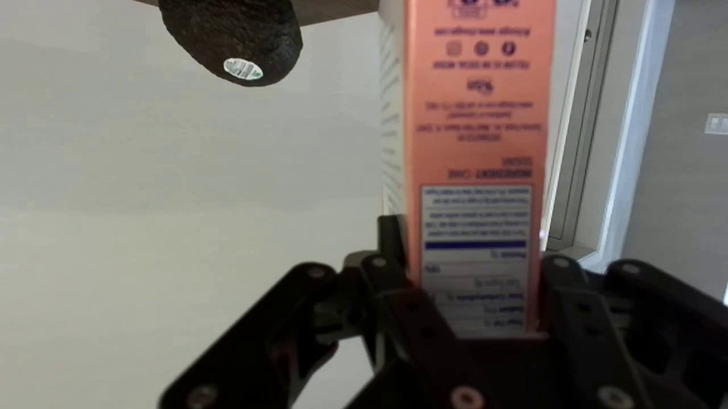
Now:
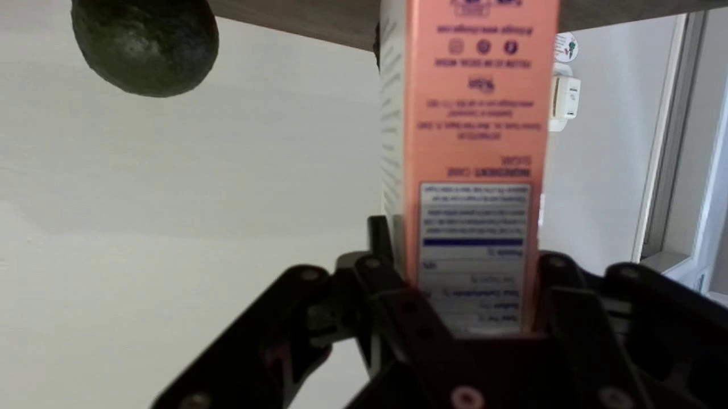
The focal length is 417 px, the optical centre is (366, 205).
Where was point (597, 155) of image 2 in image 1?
hidden
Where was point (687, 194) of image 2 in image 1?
[595, 192]
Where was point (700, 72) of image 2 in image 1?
[607, 80]
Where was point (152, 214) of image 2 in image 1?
out of view
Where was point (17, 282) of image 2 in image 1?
out of view
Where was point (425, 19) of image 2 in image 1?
moved
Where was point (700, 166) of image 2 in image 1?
[606, 166]
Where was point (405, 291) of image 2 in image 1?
on the gripper
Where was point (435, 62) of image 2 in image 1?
moved
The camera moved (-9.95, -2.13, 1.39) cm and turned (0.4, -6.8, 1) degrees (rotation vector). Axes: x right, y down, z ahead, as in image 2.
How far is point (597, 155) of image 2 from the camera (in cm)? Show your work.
Match in image 1: hidden, so can't triangulate
Estimated depth ≈ 105.3 cm
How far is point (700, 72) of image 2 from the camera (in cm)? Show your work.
Match in image 1: (607, 80)
Lens distortion: small
With the camera's turn undone = (607, 80) rotated by (-0.4, 6.8, -1) degrees = (675, 68)
Disparity in x = 675 - 700 = -25 px
Pixels from centre = 675 - 366 = 309 px
Depth = (focal length · move right - pixels from centre · move ahead) / disparity = (417 · (-9.95) - 309 · 1.39) / (-25) = (-4149.15 - 429.51) / (-25) = -4578.66 / (-25) = 183.1 cm
